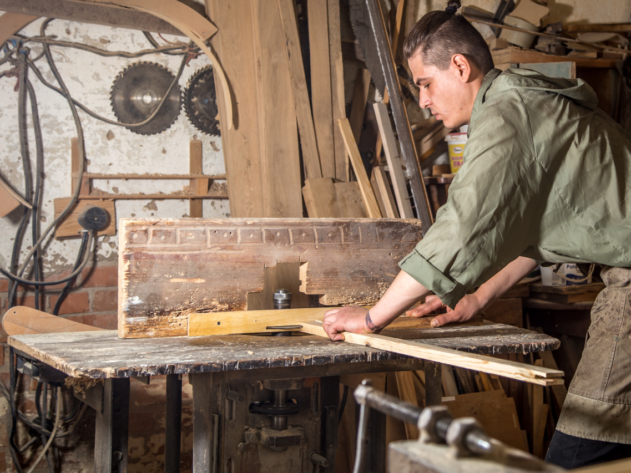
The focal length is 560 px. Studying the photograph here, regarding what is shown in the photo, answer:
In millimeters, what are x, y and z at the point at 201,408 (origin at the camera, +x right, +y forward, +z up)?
(-283, 1383, -427)

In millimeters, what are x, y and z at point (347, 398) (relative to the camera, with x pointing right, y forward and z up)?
(136, 2407, -698)

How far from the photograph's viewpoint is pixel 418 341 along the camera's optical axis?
5.08ft

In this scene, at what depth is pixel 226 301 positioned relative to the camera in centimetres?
175

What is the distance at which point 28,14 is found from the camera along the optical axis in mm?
2495

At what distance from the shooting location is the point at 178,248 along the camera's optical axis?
1697 millimetres

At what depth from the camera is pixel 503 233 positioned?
4.23 ft

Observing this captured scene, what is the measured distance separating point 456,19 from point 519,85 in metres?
0.38

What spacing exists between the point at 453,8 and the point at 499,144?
0.63 m

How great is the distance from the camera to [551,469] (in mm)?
534

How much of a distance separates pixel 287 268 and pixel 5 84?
62.8 inches

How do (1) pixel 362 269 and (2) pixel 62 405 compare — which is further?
(2) pixel 62 405

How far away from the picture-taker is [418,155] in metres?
3.03

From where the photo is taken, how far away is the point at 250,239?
1784mm

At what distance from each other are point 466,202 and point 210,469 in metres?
0.90

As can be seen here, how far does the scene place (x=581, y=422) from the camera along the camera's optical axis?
4.38ft

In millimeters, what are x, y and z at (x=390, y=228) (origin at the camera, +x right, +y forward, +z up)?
(264, 1975, 29)

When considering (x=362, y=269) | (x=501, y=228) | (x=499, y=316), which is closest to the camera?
(x=501, y=228)

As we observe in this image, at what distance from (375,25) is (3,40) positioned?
1.72 metres

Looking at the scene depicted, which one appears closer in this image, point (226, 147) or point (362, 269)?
point (362, 269)

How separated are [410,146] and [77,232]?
5.39 ft

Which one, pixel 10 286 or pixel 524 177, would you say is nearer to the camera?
pixel 524 177

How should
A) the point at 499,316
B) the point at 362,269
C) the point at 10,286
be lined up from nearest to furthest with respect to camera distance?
the point at 362,269, the point at 10,286, the point at 499,316
